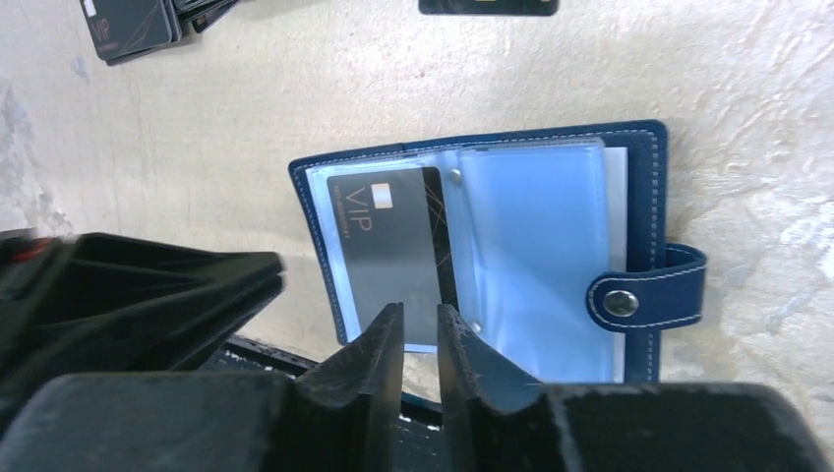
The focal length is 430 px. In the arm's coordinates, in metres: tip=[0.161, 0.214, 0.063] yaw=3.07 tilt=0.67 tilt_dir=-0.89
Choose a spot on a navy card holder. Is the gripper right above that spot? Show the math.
Navy card holder: at (502, 225)
Where the gripper would land: (467, 273)
Error right in the image ~ 0.016 m
Error up in the image ~ 0.026 m
Image right, in the arm's axes = (cos(yaw), sin(yaw)) = (cos(3.07), sin(3.07)) = (-0.997, 0.072)
Image up, in the arm's axes = (-sin(yaw), cos(yaw)) = (-0.072, -0.997)
Move = error right * image right + error up * image up = 0.016 * (-0.997, 0.072) + 0.026 * (-0.072, -0.997) = (-0.018, -0.025) m
Goal = tip + move = (0.161, 0.214) + (-0.018, -0.025) = (0.143, 0.189) m
Distance to move = sqrt((-0.018)**2 + (-0.025)**2) = 0.031 m
Lined up (within 0.02 m)? 0.031 >= 0.02, so no
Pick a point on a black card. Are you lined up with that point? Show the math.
Black card: at (389, 208)
Where the gripper would land: (467, 273)
Error right in the image ~ -0.034 m
Error up in the image ~ 0.026 m
Image right, in the arm's axes = (cos(yaw), sin(yaw)) = (cos(3.07), sin(3.07)) = (-0.997, 0.072)
Image up, in the arm's axes = (-sin(yaw), cos(yaw)) = (-0.072, -0.997)
Move = error right * image right + error up * image up = -0.034 * (-0.997, 0.072) + 0.026 * (-0.072, -0.997) = (0.032, -0.028) m
Goal = tip + move = (0.161, 0.214) + (0.032, -0.028) = (0.193, 0.186) m
Distance to move = sqrt(0.032**2 + (-0.028)**2) = 0.043 m
Lined up (within 0.02 m)? 0.043 >= 0.02, so no
